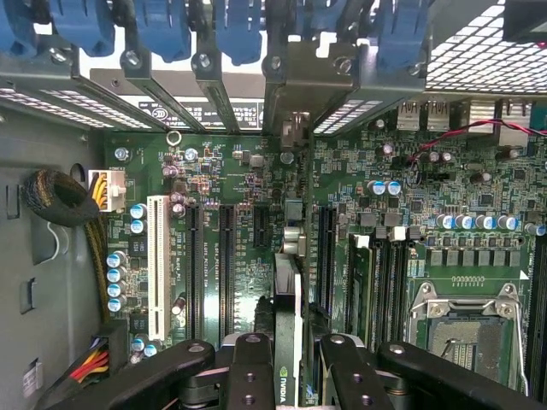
<question>Which is closer to the camera if you compare the gpu seen at (290, 325) and the spot at pixel (445, 229)?</question>
<answer>The gpu seen at (290, 325)</answer>
<question>Depth estimate for the spot at pixel (265, 328), please. No need to be exact.</question>
<answer>Roughly 5 in</answer>
<question>Out of the spot at pixel (32, 338) and the spot at pixel (171, 304), which one is the farther away?</question>
<answer>The spot at pixel (171, 304)</answer>
<question>From this vantage point, how far off is the spot at pixel (194, 184)? No need to be exact.</question>
<answer>Roughly 8 in</answer>
<question>what depth is the spot at pixel (435, 175) at
No need to be exact.</question>
<answer>Roughly 8 in</answer>
<question>Is the spot at pixel (14, 245) in excess of 10 in from the lens? Write 1 for yes and 0 for no.</question>
<answer>0</answer>
<question>In three-dimensional space, how far apart are the gpu seen at (290, 325) and the spot at pixel (435, 175)? No need to be exact.</question>
<answer>Roughly 5 in</answer>
